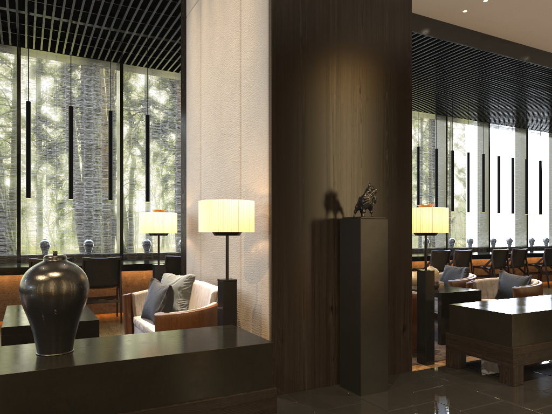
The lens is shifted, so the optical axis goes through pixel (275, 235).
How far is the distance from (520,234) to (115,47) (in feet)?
35.7

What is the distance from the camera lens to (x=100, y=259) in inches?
229

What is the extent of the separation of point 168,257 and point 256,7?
3.62 metres

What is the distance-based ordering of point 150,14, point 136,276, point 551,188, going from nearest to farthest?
point 150,14 → point 136,276 → point 551,188

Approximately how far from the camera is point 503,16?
674cm

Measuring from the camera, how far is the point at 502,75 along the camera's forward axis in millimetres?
8509

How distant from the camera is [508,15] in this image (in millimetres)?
6709

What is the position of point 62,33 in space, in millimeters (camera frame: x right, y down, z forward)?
(-3260, -3074, 7278)

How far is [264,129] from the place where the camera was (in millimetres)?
3367

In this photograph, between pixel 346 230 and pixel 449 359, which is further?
pixel 449 359

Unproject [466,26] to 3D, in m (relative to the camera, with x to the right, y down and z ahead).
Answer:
(2.81, -3.09, 7.05)

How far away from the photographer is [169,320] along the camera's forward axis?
3.27 metres

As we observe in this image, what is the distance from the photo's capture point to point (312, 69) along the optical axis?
3.38 metres

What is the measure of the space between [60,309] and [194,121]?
2.96 meters

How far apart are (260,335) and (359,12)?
250cm

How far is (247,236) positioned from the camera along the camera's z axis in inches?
143

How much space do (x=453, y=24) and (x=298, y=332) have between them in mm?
5802

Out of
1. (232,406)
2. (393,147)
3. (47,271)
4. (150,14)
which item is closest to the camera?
(47,271)

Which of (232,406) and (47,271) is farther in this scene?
(232,406)

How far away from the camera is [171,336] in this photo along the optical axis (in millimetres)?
2694

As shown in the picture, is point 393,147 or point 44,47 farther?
point 44,47

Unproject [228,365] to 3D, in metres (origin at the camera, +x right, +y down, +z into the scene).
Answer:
(-0.24, 0.66, 2.41)

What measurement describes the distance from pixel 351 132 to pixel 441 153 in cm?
876
